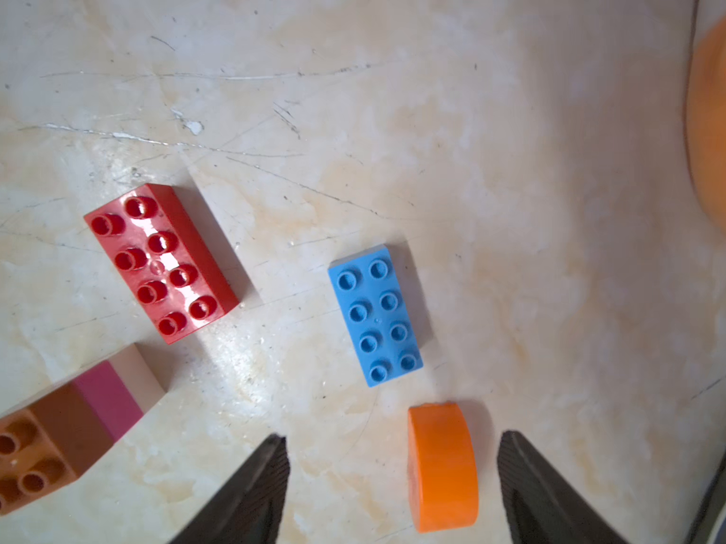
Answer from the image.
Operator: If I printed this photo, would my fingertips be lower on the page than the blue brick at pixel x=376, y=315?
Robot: Yes.
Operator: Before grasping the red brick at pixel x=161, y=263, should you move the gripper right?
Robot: no
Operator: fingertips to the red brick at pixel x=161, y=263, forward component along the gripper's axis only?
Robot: It's 2.8 in.
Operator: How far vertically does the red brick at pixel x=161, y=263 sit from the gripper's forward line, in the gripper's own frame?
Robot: Around 1.1 in up, I think.
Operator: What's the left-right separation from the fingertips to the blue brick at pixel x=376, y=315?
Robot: Just about 0.3 in to the left.
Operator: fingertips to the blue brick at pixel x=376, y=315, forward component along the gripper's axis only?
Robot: Roughly 3.0 in.
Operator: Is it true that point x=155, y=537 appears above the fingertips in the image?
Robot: No.
